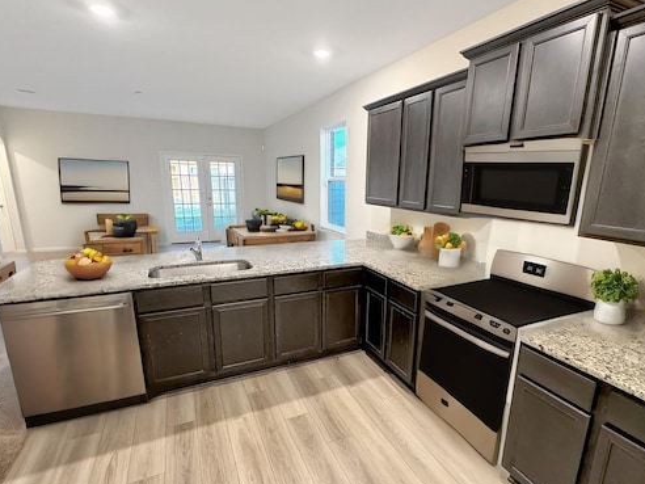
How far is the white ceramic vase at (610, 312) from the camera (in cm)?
162.6
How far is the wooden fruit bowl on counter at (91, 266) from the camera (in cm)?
214.6
